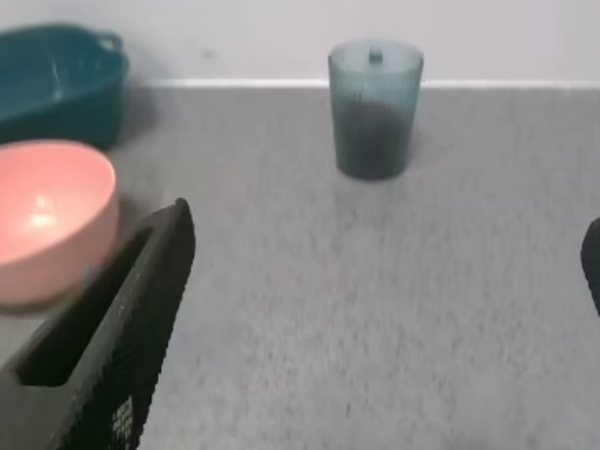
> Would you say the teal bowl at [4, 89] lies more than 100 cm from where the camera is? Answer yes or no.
no
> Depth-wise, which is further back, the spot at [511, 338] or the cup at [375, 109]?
the cup at [375, 109]
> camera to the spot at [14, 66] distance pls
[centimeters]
63 cm
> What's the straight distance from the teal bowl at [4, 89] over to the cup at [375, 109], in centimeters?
43 cm
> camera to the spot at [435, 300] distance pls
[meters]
0.39 m
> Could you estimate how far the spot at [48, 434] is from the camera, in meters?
0.07 m
